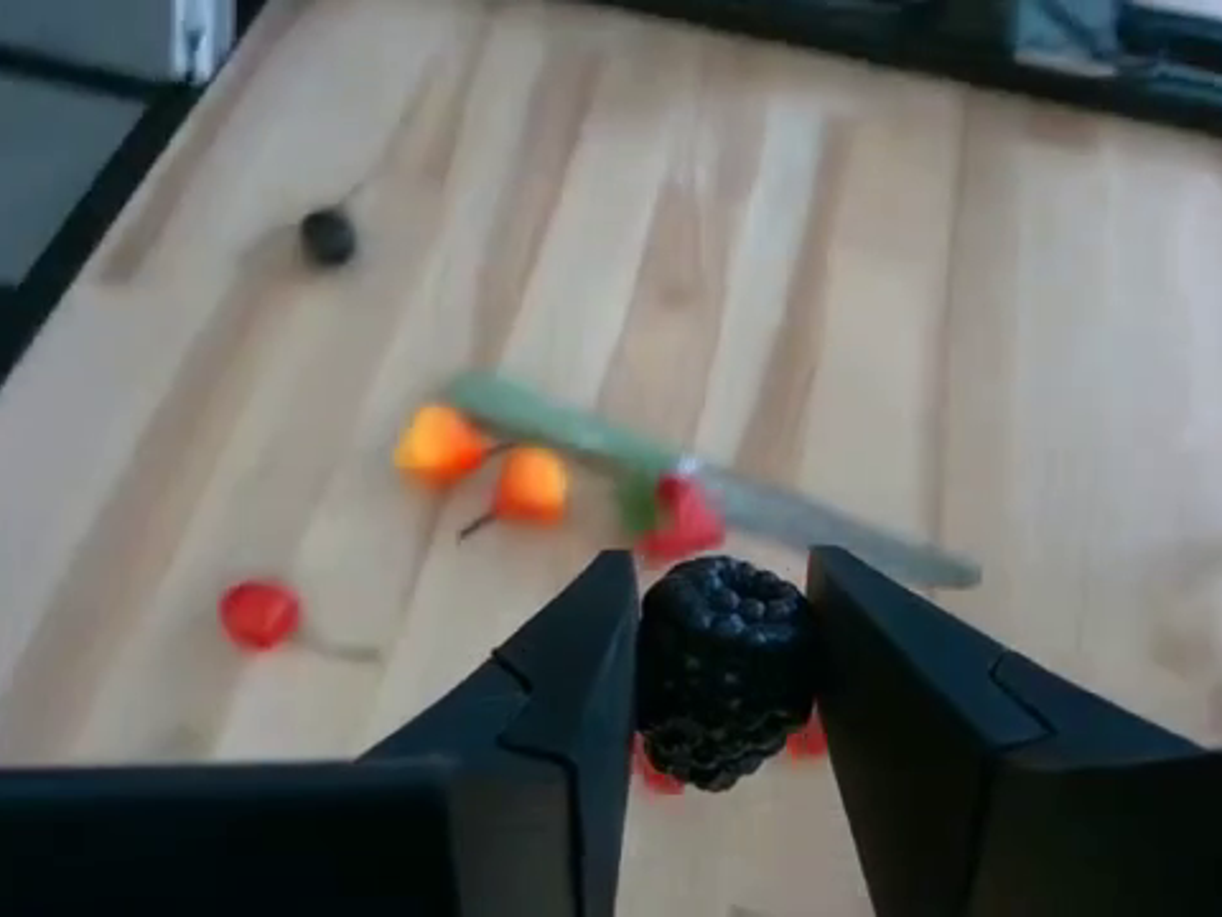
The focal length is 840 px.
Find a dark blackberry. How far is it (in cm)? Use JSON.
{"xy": [724, 668], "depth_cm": 9.4}
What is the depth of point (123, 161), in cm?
38.2
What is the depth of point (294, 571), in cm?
30.2
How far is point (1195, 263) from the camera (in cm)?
39.8
